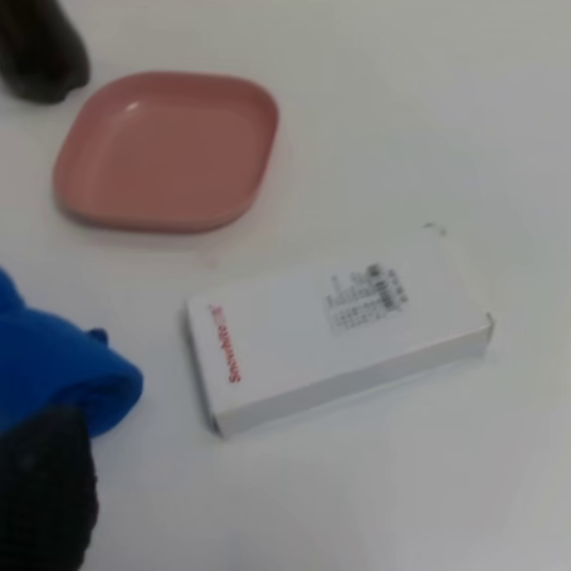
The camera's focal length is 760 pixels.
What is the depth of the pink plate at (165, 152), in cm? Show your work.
Actual span ~ 12.7 cm
Edge pixels: (64, 142), (267, 160)
Span in the image = sqrt((267 - 64)**2 + (160 - 142)**2) = 204 px
Distance from the camera = focal length * actual span / span in the image = 760 * 12.7 / 204 = 47.3 cm
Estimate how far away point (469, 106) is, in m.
0.538
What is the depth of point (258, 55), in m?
0.568
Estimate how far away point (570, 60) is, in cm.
56.5
